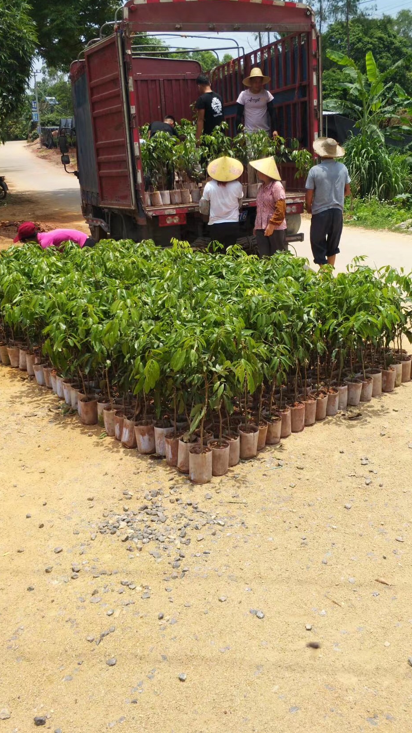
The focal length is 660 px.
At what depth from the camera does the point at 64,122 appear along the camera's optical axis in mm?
33281

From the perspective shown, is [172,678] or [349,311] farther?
[349,311]

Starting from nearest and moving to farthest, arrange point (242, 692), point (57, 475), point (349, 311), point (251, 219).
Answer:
point (242, 692)
point (57, 475)
point (349, 311)
point (251, 219)

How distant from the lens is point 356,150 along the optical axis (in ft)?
47.1

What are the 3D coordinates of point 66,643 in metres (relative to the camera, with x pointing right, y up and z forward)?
(-0.54, -1.07, 2.60)

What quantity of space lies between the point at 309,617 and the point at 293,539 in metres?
0.52

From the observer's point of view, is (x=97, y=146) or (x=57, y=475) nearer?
(x=57, y=475)

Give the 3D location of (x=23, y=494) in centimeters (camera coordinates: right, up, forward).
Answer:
(-100, -70, 366)

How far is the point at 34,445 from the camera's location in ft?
13.9

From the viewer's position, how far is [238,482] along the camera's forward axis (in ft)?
12.0

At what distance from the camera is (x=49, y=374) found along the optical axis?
5106mm

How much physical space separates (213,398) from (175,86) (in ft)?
25.6

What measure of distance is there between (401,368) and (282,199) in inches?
83.2

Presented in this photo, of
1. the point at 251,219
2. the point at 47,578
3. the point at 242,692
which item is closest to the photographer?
the point at 242,692

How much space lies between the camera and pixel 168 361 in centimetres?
368

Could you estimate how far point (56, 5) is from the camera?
45.6 feet

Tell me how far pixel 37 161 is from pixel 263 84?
27920 mm

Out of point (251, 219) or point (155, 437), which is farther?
point (251, 219)

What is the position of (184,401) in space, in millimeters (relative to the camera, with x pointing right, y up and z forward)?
(-121, -196, 3771)

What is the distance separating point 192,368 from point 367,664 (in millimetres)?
1688

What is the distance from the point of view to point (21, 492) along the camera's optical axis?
3.69 metres

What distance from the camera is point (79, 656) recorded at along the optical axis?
2530 millimetres

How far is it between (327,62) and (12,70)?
24843 millimetres
